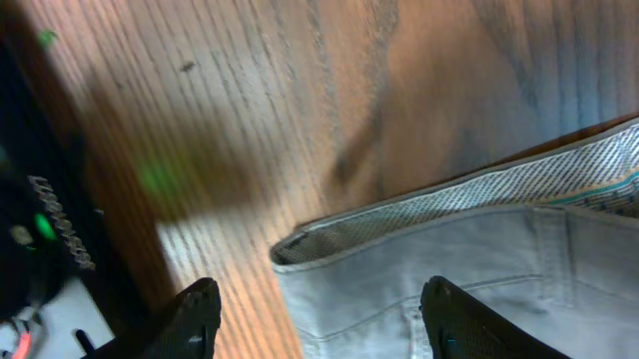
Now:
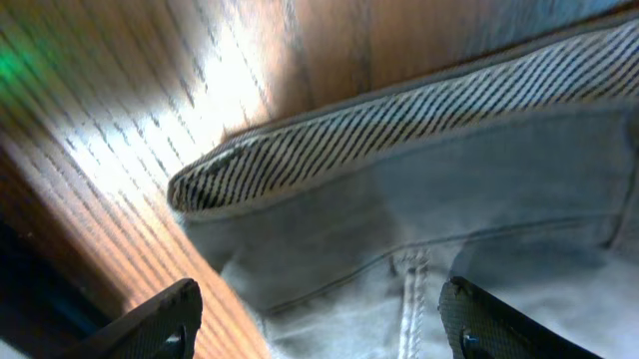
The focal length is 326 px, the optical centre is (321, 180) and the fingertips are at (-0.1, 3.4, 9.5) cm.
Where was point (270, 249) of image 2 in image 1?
[324, 295]
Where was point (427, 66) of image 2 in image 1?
[414, 186]
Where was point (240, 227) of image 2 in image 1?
[308, 279]
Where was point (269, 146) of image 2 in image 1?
[324, 231]
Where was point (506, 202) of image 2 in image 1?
[472, 265]
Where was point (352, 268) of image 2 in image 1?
[376, 311]
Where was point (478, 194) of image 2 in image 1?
[450, 261]
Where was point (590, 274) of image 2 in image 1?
[536, 320]
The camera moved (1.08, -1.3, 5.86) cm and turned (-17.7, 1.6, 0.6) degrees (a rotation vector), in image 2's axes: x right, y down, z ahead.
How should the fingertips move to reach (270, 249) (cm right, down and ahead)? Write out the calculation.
Same point in image 1: (324, 295)
Lens distortion: small
With the camera's turn undone = (324, 295) rotated by (17.7, -1.6, -0.6) degrees = (316, 190)
Parallax in y = 190 - 249 = -59 px
Pixels from centre = 190 - 180 = 10 px
Depth = (focal length * move down - pixels from centre * move ahead) / parallax = (326 * (-1.3) - 10 * 5.86) / (-59) = (-423.8 - 58.6) / (-59) = -482.4 / (-59) = 8.2 cm
Right of the camera = (x - centre x) * depth / focal length = (270 - 321) * 8.2 / 326 = -1.3 cm
Down from the camera = (y - centre y) * depth / focal length = (249 - 180) * 8.2 / 326 = 1.7 cm
From the fingertips = (right, down, depth) - fingertips = (-1.3, 1.7, 8.2) - (-0.1, 3.4, 9.5) = (-1.2, -1.7, -1.3) cm
Between the fingers? no
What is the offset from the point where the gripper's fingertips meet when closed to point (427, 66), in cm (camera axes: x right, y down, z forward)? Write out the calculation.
Same point in image 1: (414, 186)
Lens distortion: small
With the camera's turn undone = (414, 186) rotated by (17.7, -1.6, -0.6) degrees = (408, 82)
Parallax in x = 408 - 427 = -19 px
Pixels from centre = 408 - 321 = 87 px
Depth = (focal length * move right - pixels from centre * move ahead) / parallax = (326 * 1.08 - 87 * 5.86) / (-19) = (352.08 - 509.82) / (-19) = -157.74 / (-19) = 8.3 cm
Right of the camera = (x - centre x) * depth / focal length = (427 - 321) * 8.3 / 326 = 2.7 cm
Down from the camera = (y - centre y) * depth / focal length = (66 - 180) * 8.3 / 326 = -2.9 cm
From the fingertips = (right, down, depth) - fingertips = (2.7, -2.9, 8.3) - (-0.1, 3.4, 9.5) = (2.8, -6.3, -1.2) cm
Between the fingers? no
